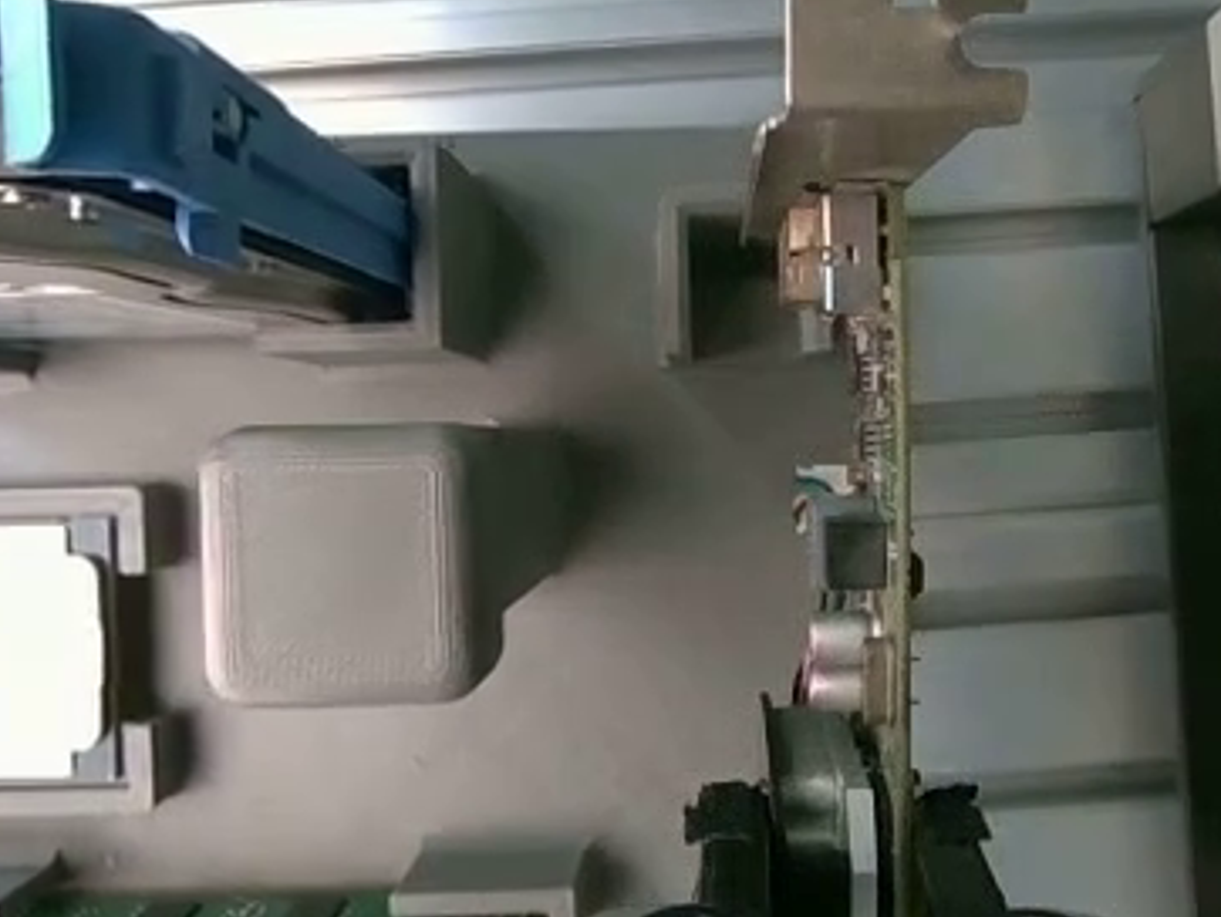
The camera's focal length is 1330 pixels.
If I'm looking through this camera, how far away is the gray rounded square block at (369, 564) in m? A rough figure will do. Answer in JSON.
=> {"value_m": 0.14}
